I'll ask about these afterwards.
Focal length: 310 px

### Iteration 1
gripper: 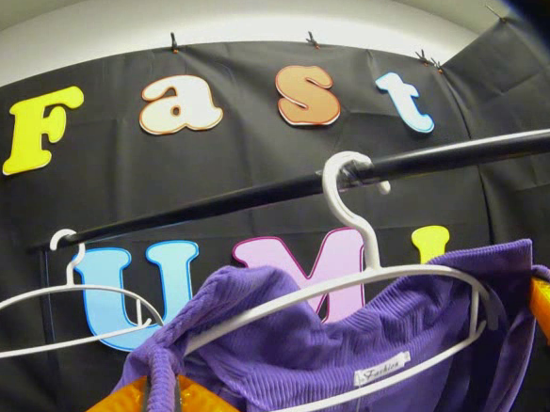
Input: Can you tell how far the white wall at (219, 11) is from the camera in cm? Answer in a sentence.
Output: It's roughly 104.4 cm from the lens.
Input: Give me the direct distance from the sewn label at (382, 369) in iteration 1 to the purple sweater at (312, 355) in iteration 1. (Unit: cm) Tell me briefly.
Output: About 5.9 cm apart.
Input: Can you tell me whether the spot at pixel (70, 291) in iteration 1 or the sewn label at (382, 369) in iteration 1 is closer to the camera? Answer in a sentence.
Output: It looks like the sewn label at (382, 369) in iteration 1 is nearer.

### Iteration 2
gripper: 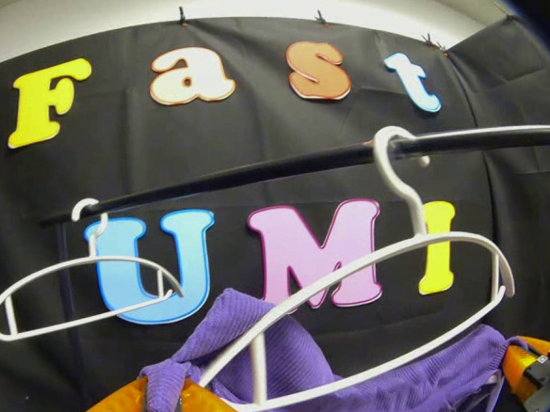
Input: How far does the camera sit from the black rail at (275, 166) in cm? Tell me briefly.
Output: 24.7 cm or so.

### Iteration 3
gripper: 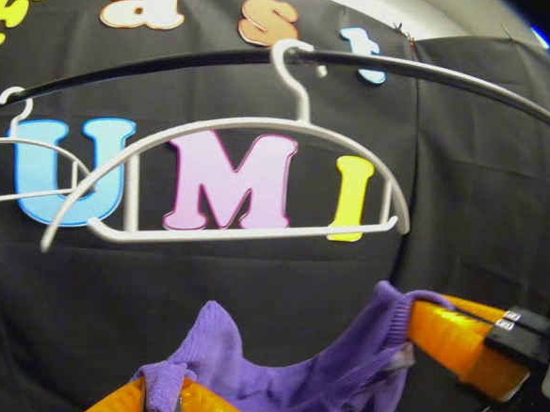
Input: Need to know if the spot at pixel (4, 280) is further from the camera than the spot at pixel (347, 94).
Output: No.
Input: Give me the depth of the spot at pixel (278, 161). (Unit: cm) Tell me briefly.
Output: Maybe 82.2 cm.

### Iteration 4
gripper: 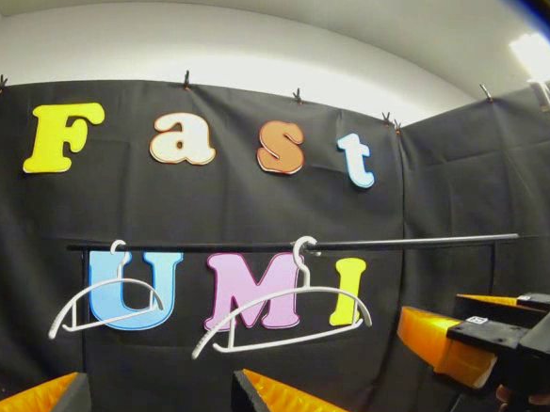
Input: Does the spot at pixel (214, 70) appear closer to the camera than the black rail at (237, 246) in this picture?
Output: No.
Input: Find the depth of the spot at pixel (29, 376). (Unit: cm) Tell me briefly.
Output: Around 59.8 cm.
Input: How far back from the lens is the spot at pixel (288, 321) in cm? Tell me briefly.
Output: Maybe 101.0 cm.

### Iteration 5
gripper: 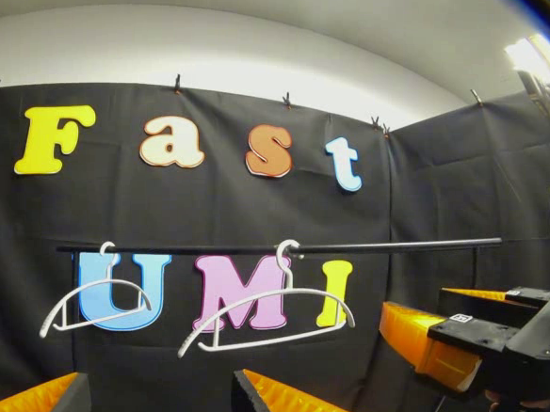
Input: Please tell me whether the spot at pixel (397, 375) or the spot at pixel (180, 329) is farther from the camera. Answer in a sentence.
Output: The farther one is the spot at pixel (397, 375).
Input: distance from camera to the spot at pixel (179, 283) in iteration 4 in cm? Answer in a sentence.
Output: The camera is 89.9 cm from the spot at pixel (179, 283) in iteration 4.

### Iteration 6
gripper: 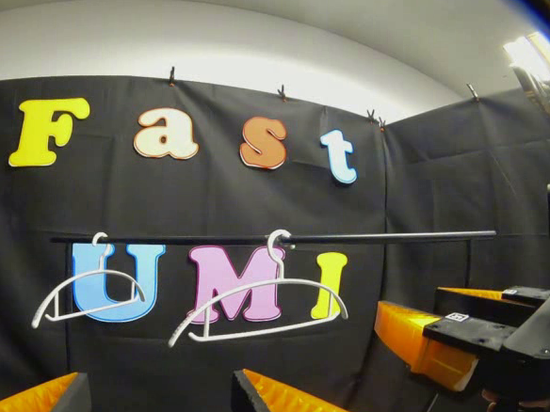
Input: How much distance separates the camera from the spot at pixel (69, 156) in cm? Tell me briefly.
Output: Depth: 84.3 cm.
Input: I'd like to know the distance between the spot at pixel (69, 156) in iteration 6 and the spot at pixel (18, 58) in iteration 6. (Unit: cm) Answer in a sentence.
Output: It's about 75.9 cm.
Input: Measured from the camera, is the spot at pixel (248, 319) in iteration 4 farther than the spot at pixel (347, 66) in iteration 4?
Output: No.
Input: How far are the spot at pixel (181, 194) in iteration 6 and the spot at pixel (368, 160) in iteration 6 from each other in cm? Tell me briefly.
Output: About 93.4 cm.
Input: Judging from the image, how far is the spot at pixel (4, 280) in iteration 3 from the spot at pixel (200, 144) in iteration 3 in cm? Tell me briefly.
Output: Roughly 67.1 cm.
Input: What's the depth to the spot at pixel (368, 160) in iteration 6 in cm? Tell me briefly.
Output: Looks like 143.8 cm.
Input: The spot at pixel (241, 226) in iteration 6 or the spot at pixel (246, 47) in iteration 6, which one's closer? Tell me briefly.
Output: the spot at pixel (241, 226) in iteration 6
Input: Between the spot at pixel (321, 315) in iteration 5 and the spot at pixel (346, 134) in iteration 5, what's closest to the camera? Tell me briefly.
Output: Closer: the spot at pixel (321, 315) in iteration 5
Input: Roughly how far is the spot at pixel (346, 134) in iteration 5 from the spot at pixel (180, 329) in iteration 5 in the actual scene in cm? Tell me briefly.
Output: Estimated: 120.7 cm.
